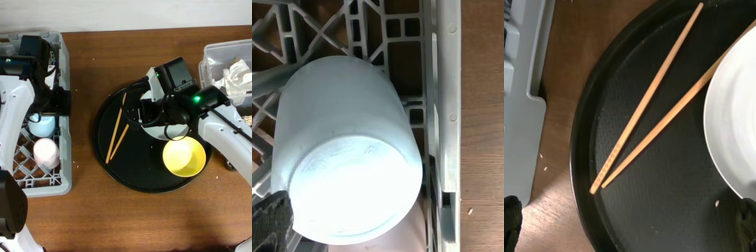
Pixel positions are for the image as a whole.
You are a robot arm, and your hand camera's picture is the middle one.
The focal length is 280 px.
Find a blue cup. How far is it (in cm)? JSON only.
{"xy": [347, 157], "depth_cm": 11.5}
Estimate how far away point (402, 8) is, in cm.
20.7
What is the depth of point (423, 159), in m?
0.23
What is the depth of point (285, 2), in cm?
18.7
